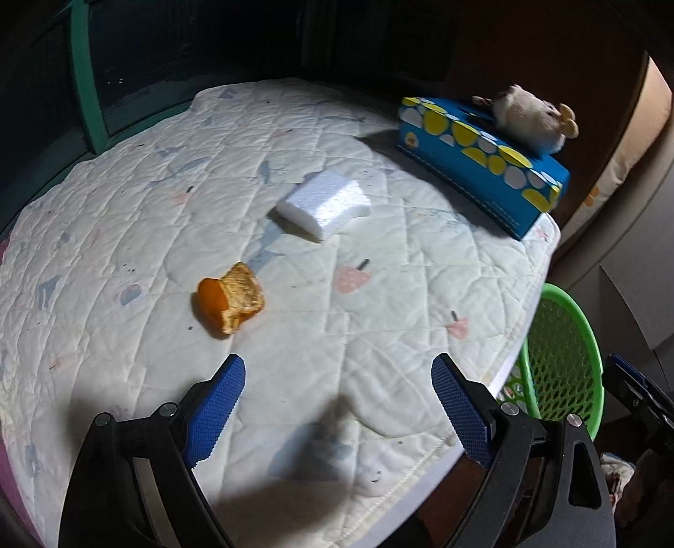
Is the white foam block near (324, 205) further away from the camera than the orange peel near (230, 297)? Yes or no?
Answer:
yes
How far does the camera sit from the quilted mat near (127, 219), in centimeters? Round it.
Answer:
22
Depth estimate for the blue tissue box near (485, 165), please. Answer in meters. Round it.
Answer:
0.23
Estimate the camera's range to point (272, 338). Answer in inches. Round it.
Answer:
7
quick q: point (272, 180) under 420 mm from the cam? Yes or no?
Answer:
yes
